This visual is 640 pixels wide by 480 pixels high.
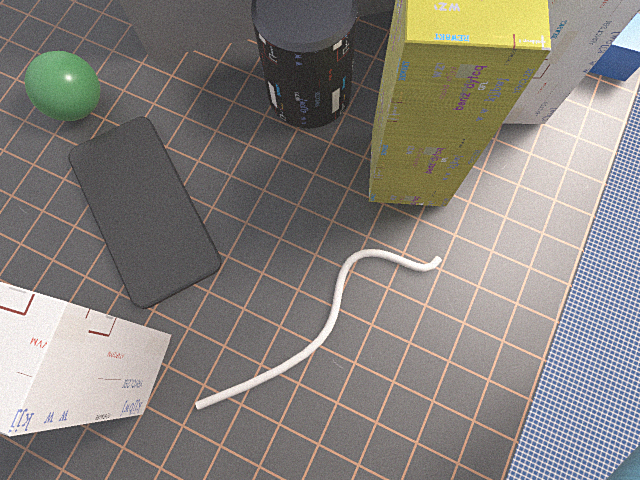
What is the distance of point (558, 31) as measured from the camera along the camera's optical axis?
0.317 meters

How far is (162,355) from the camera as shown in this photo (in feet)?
1.223

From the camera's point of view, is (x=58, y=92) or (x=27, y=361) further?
(x=58, y=92)

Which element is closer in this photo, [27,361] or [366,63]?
[27,361]

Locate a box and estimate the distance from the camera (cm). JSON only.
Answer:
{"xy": [449, 91], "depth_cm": 25.2}

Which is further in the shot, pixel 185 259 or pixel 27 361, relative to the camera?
pixel 185 259

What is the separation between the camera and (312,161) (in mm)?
423

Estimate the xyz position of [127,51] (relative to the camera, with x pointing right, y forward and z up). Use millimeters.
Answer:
(-180, 457, 176)

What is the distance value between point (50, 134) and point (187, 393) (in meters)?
0.259

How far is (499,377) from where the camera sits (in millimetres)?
370

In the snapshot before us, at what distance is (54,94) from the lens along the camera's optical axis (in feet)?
1.280

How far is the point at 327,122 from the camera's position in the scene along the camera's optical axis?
42.5cm

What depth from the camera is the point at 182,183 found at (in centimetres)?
41.1

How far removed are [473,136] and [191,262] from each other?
9.11 inches

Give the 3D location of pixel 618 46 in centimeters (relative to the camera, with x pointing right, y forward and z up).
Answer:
(24.9, 40.8, 16.1)

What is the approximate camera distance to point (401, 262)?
15.37 inches

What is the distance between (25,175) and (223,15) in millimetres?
220

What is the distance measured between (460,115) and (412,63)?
55mm
